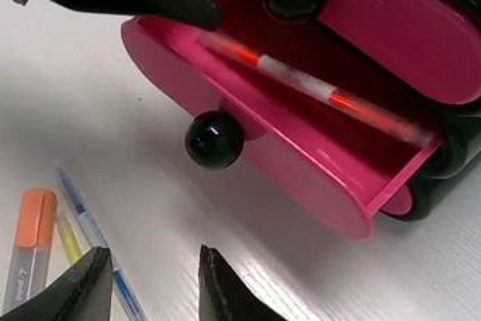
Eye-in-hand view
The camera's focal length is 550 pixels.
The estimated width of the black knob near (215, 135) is 2.9 centimeters.
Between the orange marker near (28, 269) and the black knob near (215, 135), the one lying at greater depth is the orange marker.
